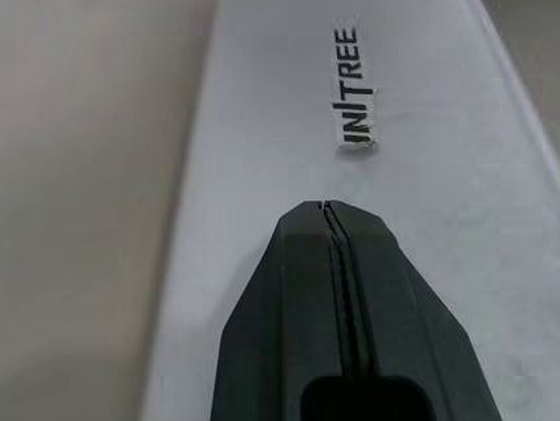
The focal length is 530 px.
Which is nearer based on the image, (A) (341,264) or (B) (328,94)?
(A) (341,264)

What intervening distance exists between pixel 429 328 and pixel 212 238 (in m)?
0.054

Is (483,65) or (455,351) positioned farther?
(483,65)

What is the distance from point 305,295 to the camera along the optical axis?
0.214 feet

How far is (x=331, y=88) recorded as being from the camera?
12.5 centimetres

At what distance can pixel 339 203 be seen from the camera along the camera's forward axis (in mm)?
84

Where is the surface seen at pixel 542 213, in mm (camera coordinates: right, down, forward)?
(51, 1, 101)

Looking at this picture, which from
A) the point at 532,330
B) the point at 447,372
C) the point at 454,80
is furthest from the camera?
the point at 454,80

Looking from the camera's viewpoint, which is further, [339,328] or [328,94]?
[328,94]

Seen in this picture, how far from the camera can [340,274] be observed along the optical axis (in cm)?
6.9

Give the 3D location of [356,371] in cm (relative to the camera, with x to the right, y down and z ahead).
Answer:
(0.9, 1.9, 6.1)

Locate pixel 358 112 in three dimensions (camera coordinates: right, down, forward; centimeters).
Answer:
(1.8, -2.3, 12.0)

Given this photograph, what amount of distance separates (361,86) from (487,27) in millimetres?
40

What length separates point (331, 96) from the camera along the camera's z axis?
12.4 centimetres

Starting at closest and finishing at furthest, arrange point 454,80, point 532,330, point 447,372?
point 447,372
point 532,330
point 454,80

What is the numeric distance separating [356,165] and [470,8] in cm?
6.3

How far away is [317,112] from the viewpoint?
12.1 cm

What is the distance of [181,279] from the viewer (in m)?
0.104

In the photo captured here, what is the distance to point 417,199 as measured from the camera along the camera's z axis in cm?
10.5

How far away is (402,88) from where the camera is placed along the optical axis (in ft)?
0.403
